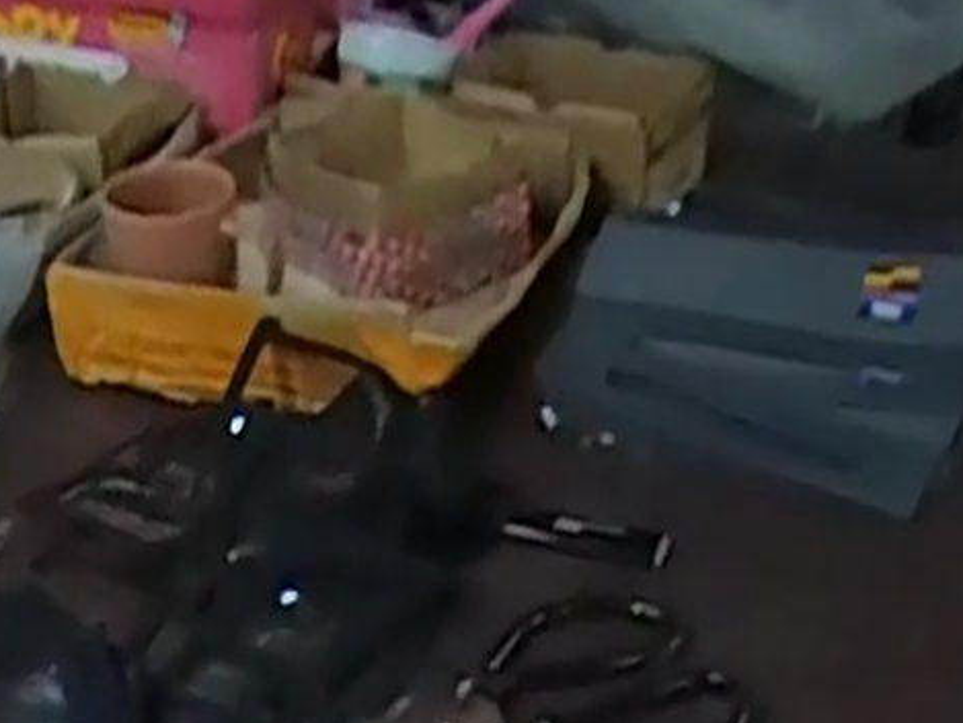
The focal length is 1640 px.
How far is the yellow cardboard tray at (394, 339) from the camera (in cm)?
105.2
